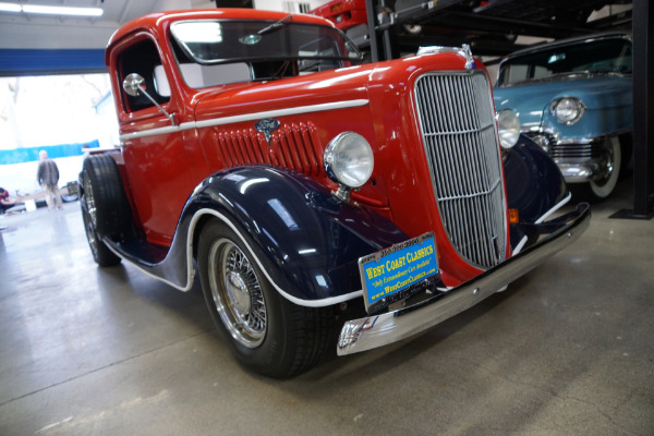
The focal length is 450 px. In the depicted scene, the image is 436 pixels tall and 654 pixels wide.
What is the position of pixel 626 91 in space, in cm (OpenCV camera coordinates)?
(280, -119, 426)

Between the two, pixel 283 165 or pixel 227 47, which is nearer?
pixel 283 165

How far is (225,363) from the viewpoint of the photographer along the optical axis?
217cm

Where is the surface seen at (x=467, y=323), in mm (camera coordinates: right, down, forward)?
(703, 528, 2279)

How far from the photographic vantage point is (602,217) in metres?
3.85

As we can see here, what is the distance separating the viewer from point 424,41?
629cm

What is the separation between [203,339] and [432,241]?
1411mm

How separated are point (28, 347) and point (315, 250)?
2126 mm

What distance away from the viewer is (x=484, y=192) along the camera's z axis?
2.08 metres

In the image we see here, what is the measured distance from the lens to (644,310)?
218cm

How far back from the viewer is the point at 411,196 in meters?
1.87

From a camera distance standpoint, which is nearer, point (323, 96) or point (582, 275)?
point (323, 96)

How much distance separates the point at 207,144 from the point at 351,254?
131 centimetres

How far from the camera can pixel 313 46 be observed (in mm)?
3002

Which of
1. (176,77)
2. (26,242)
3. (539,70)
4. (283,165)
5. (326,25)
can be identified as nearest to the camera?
(283,165)

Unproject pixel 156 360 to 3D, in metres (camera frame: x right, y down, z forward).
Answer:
(-0.86, 0.72, 2.30)

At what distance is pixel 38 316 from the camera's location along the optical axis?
3.17 metres

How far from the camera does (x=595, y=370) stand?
1.77 metres

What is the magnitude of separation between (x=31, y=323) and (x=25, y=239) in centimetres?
452

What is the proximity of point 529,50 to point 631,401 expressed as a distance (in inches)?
182

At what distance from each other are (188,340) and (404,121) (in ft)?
5.36

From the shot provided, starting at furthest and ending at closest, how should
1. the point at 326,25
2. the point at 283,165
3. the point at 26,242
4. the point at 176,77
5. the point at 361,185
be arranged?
1. the point at 26,242
2. the point at 326,25
3. the point at 176,77
4. the point at 283,165
5. the point at 361,185

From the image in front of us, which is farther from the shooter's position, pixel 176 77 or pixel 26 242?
pixel 26 242
